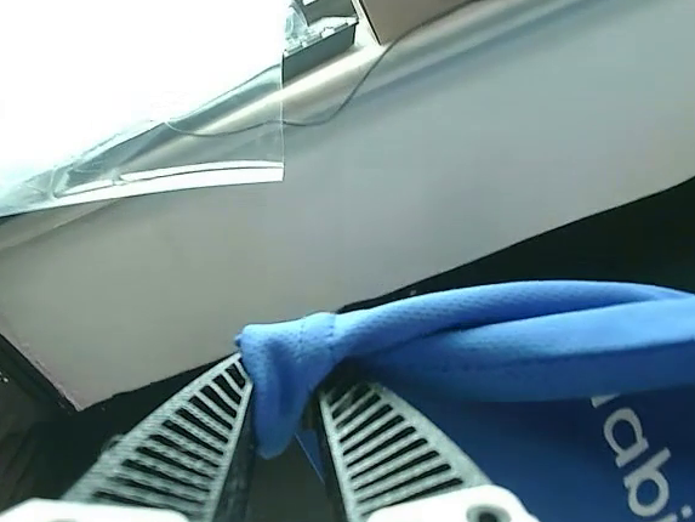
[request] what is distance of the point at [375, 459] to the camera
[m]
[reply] 0.093
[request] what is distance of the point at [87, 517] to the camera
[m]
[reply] 0.072
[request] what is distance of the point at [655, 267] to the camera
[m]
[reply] 0.640
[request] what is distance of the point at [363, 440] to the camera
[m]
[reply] 0.098
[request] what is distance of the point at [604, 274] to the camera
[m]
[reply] 0.665
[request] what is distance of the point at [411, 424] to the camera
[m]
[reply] 0.100
